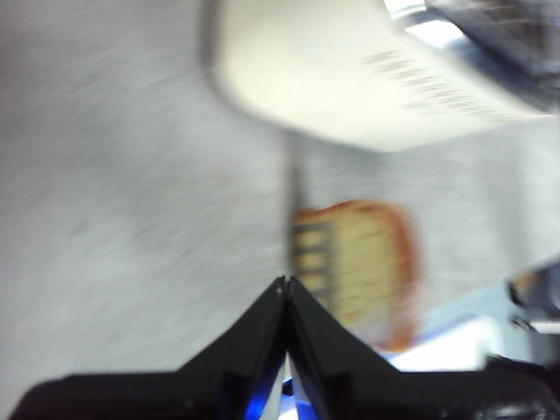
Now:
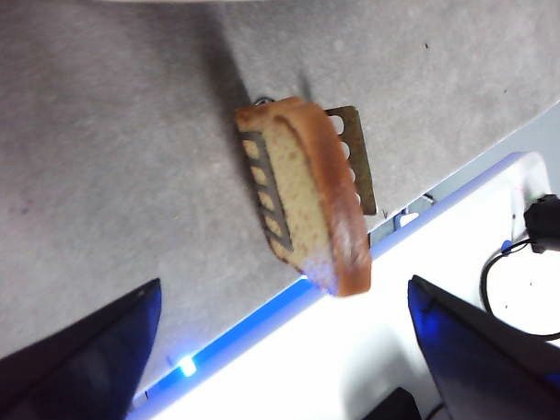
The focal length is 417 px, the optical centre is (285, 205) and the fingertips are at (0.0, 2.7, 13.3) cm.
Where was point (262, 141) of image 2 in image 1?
[331, 228]
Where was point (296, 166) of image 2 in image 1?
[372, 241]
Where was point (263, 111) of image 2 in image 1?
[340, 207]
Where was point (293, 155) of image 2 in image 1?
[371, 234]
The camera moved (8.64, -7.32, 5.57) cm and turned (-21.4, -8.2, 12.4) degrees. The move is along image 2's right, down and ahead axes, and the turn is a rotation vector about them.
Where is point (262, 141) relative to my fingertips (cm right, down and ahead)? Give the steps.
Match in image 1: (331, 228)
Lens distortion: small
Without the rotation = (331, 228) rotated by (21.4, 8.2, -12.4) degrees = (384, 48)
Parallax in x = 384 − 262 = 122 px
Pixels from centre = 384 − 285 = 99 px
Depth = (focal length × move right − pixels from centre × move ahead) ÷ parallax = (417 × 8.64 − 99 × 5.57) ÷ 122 = (3602.88 − 551.43) ÷ 122 = 3051.45 ÷ 122 = 25.0 cm
Right of the camera = (x − centre x) × depth ÷ focal length = (262 − 285) × 25.0 ÷ 417 = -1.4 cm
Down from the camera = (y − centre y) × depth ÷ focal length = (141 − 205) × 25.0 ÷ 417 = -3.8 cm
From the fingertips = (right, down, depth) − fingertips = (-1.4, -3.8, 25.0) − (0.0, 2.7, 13.3) = (-1.4, -6.5, 11.7) cm
Between the fingers? no
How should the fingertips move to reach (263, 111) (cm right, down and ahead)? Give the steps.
Match in image 1: (340, 207)
Lens distortion: small
Without the rotation = (340, 207) rotated by (21.4, 8.2, -12.4) degrees = (390, 22)
Parallax in x = 390 − 263 = 127 px
Pixels from centre = 390 − 285 = 105 px
Depth = (focal length × move right − pixels from centre × move ahead) ÷ parallax = (417 × 8.64 − 105 × 5.57) ÷ 127 = (3602.88 − 584.85) ÷ 127 = 3018.03 ÷ 127 = 23.8 cm
Right of the camera = (x − centre x) × depth ÷ focal length = (263 − 285) × 23.8 ÷ 417 = -1.3 cm
Down from the camera = (y − centre y) × depth ÷ focal length = (111 − 205) × 23.8 ÷ 417 = -5.4 cm
From the fingertips = (right, down, depth) − fingertips = (-1.3, -5.4, 23.8) − (0.0, 2.7, 13.3) = (-1.3, -8.1, 10.5) cm
Between the fingers? no
